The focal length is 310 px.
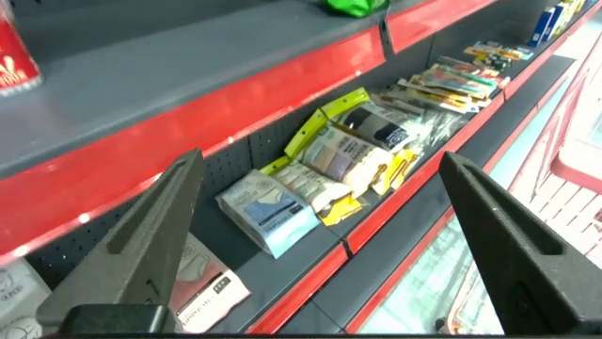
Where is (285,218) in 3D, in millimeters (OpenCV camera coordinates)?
(-26, 88, 619)

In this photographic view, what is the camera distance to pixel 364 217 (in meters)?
0.68

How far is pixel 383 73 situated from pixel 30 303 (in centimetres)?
99.8

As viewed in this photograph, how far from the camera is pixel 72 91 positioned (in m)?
0.24

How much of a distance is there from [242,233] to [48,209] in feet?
1.56

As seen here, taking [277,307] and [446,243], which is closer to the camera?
[277,307]

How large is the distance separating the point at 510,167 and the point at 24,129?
6.194 feet

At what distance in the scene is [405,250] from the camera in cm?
105.1

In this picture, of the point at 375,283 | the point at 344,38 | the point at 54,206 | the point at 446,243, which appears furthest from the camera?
the point at 446,243

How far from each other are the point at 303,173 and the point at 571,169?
487 millimetres

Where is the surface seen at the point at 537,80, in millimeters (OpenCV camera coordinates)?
(1449, -573, 1857)

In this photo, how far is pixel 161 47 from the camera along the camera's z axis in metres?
0.30

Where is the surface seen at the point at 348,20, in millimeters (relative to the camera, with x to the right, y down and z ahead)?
(55, -169, 337)

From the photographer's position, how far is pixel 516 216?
9.4cm

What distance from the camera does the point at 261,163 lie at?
2.691 ft

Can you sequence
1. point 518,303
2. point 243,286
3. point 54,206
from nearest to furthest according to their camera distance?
point 518,303, point 54,206, point 243,286

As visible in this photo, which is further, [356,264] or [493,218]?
[356,264]

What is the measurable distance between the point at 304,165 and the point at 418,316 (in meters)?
0.67

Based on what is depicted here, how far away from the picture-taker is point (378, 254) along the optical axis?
103.6 cm

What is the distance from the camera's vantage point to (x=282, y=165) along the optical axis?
0.81 metres

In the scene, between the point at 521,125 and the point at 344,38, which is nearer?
the point at 344,38

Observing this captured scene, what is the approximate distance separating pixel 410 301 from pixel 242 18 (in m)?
1.03

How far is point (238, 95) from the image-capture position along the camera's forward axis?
251 mm
